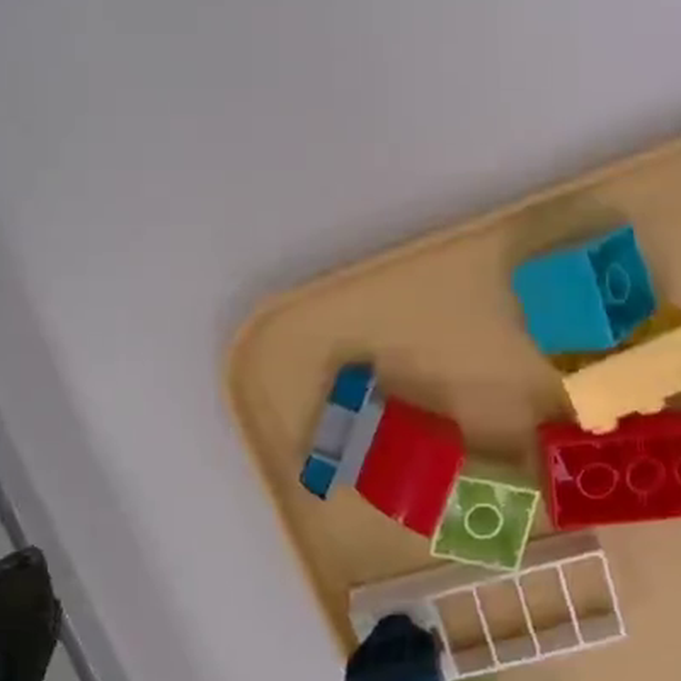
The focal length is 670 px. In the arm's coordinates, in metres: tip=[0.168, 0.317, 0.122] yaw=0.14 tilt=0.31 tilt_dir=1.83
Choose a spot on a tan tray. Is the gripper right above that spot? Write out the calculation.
Tan tray: pixel (426, 309)
Where the gripper would land: (393, 369)
Gap right in the picture ≈ 0.012 m
Gap up in the picture ≈ 0.023 m
Picture right, in the arm's axes = (cos(yaw), sin(yaw)) = (cos(0.14), sin(0.14)) = (0.990, 0.140)
Picture up, in the arm's axes = (-sin(yaw), cos(yaw)) = (-0.140, 0.990)
Move = gap right * picture right + gap up * picture up = 0.012 * (0.990, 0.140) + 0.023 * (-0.140, 0.990) = (0.009, 0.024) m
Target = tip + move = (0.168, 0.317) + (0.009, 0.024) = (0.177, 0.341) m
Distance to move = sqrt(0.009^2 + 0.024^2) = 0.026 m
Lined up (within 0.02 m)? 0.026 >= 0.02, so no
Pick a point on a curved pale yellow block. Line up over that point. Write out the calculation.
Curved pale yellow block: pixel (658, 363)
Where the gripper would land: (393, 369)
Gap right in the picture ≈ 0.085 m
Gap up in the picture ≈ 0.008 m
Picture right, in the arm's axes = (cos(yaw), sin(yaw)) = (cos(0.14), sin(0.14)) = (0.990, 0.140)
Picture up, in the arm's axes = (-sin(yaw), cos(yaw)) = (-0.140, 0.990)
Move = gap right * picture right + gap up * picture up = 0.085 * (0.990, 0.140) + 0.008 * (-0.140, 0.990) = (0.083, 0.020) m
Target = tip + move = (0.168, 0.317) + (0.083, 0.020) = (0.251, 0.337) m
Distance to move = sqrt(0.083^2 + 0.020^2) = 0.085 m
Lined up before the move (within 0.02 m)? 0.085 >= 0.02, so no
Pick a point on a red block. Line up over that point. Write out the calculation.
Red block: pixel (673, 462)
Where the gripper would land: (393, 369)
Gap right in the picture ≈ 0.098 m
Gap up in the picture ≈ -0.030 m
Picture right, in the arm's axes = (cos(yaw), sin(yaw)) = (cos(0.14), sin(0.14)) = (0.990, 0.140)
Picture up, in the arm's axes = (-sin(yaw), cos(yaw)) = (-0.140, 0.990)
Move = gap right * picture right + gap up * picture up = 0.098 * (0.990, 0.140) + (-0.030) * (-0.140, 0.990) = (0.101, -0.016) m
Target = tip + move = (0.168, 0.317) + (0.101, -0.016) = (0.269, 0.301) m
Distance to move = sqrt(0.101^2 + (-0.016)^2) = 0.102 m
Lined up before the move (within 0.02 m)? 0.102 >= 0.02, so no
